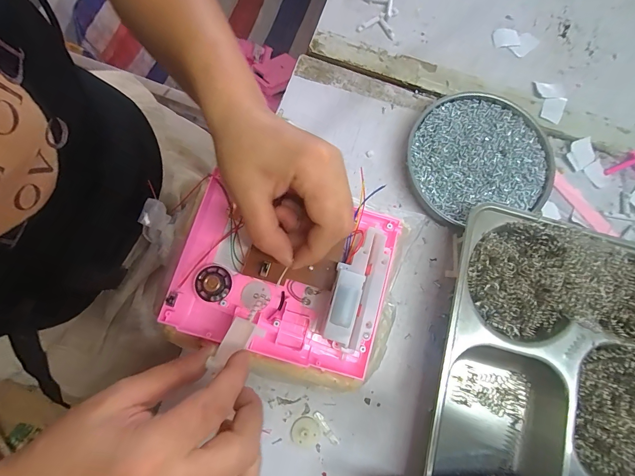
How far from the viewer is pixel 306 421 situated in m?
0.284

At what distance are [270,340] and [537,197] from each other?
274mm

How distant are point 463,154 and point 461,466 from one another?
0.904 ft

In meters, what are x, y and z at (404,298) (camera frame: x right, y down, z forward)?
(0.080, 0.056, 0.309)

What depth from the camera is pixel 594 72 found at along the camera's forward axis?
35.8 centimetres

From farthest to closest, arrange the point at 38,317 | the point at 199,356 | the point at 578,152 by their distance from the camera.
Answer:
1. the point at 578,152
2. the point at 38,317
3. the point at 199,356

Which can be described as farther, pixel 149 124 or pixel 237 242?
pixel 149 124

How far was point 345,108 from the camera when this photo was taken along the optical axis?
34.8 centimetres

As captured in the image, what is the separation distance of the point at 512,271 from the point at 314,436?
215 mm

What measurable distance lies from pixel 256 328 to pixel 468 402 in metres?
0.195

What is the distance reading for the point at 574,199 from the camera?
335 millimetres

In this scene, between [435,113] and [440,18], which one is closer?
[435,113]

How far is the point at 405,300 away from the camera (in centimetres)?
30.9

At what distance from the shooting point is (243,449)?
0.596ft

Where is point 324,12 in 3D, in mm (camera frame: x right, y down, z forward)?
(7, -242, 359)

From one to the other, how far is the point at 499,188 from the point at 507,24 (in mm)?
195

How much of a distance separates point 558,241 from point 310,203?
0.222 metres

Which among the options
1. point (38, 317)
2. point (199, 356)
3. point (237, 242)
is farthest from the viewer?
point (38, 317)

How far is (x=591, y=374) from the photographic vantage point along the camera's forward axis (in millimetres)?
278

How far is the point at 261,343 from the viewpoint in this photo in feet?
0.874

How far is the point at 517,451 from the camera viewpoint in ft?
0.928

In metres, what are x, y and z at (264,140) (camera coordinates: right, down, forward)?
(-0.034, -0.062, 0.212)
